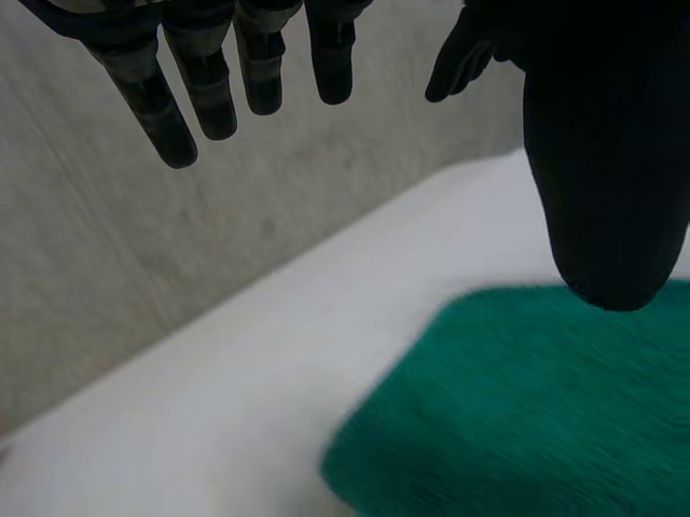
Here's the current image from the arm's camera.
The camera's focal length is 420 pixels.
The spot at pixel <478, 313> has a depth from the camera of 12.8 in.
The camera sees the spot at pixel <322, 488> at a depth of 9.5 in.
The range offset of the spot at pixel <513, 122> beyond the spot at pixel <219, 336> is 21.2 in.
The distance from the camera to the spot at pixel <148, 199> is 24.0 in.
